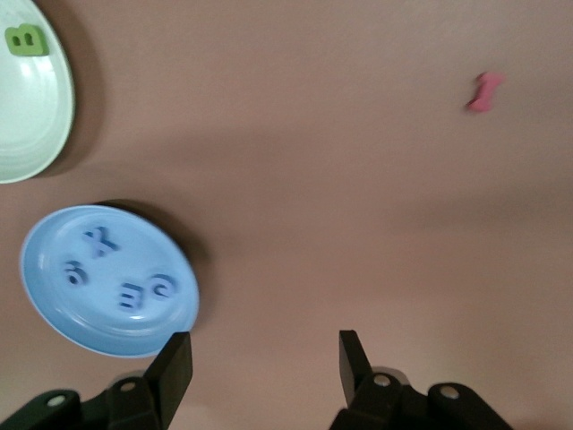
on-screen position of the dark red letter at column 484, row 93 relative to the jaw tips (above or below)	above
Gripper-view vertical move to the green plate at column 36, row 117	up
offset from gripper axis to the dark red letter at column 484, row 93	18.4 cm right, then 15.0 cm up
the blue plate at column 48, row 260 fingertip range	32.7 cm
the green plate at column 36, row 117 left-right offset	22.4 cm left
